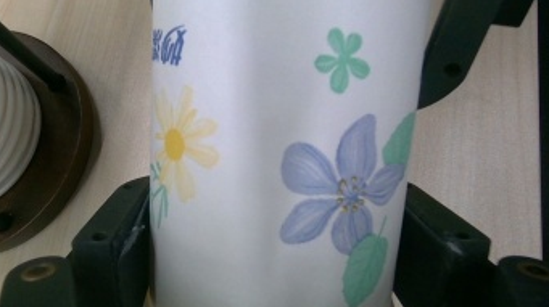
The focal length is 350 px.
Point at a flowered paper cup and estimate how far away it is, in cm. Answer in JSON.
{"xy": [288, 60], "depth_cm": 4.7}
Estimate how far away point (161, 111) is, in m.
0.059
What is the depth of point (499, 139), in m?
0.144
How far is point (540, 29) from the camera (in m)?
0.167
